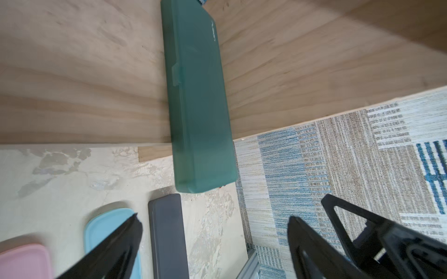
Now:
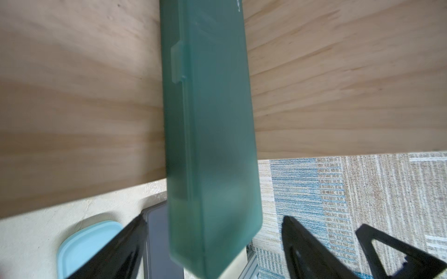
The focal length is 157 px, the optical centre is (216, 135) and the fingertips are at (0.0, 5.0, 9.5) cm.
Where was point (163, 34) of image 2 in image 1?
[166, 59]
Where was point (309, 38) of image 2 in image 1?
[259, 55]
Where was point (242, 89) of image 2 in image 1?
[219, 90]
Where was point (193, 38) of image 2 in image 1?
[184, 61]
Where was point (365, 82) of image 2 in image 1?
[291, 80]
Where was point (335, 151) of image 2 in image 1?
[281, 125]
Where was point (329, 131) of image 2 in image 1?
[274, 113]
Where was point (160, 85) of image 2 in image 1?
[165, 88]
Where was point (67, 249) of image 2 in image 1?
[91, 227]
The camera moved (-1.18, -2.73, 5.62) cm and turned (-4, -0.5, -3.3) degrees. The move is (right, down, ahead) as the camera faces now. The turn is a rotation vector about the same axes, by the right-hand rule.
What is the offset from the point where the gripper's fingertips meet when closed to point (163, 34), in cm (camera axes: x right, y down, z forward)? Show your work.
Match in image 1: (166, 59)
Lens distortion: small
Corrected for the turn = (166, 59) rotated by (4, 0.5, 3.3) degrees = (171, 42)
Parallax in x = 171 - 163 = 8 px, too small to triangulate
Estimated depth ~ 8.8 cm
Right of the camera ~ -3.0 cm
Down from the camera ~ -5.4 cm
Offset = (right, down, depth) - fingertips = (-3.0, -5.4, 8.8) - (0.0, 5.0, 9.5) = (-3.0, -10.4, -0.7) cm
Between the fingers? no
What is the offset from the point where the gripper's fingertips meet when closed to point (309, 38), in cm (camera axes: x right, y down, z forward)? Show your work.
Match in image 1: (259, 55)
Lens distortion: small
Corrected for the turn = (259, 55) rotated by (4, 0.5, 3.3) degrees = (267, 43)
Parallax in x = 267 - 309 = -42 px
Pixels from centre = 267 - 216 = 51 px
Depth = (focal length * move right - pixels from centre * move ahead) / parallax = (157 * (-1.18) - 51 * 5.62) / (-42) = (-185.26 - 286.62) / (-42) = -471.88 / (-42) = 11.2 cm
Right of the camera ~ 6.7 cm
Down from the camera ~ -6.6 cm
Offset = (right, down, depth) - fingertips = (6.7, -6.6, 11.2) - (0.0, 5.0, 9.5) = (6.7, -11.6, 1.7) cm
Between the fingers? no
